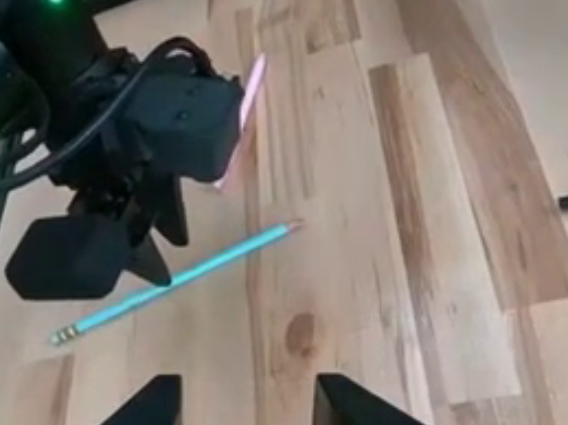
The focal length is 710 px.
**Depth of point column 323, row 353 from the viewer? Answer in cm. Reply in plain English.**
Approximately 40.8 cm.

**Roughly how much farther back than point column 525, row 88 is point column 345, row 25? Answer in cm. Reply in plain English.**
It's 10.5 cm deeper.

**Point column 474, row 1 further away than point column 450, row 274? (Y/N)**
Y

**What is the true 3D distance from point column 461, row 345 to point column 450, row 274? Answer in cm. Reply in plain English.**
Close to 4.6 cm.

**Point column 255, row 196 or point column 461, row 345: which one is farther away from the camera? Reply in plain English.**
Point column 255, row 196, by depth.

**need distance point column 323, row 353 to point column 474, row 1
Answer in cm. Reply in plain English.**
31.1 cm or so.

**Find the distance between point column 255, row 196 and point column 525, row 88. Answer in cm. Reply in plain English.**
Best guess: 18.8 cm.

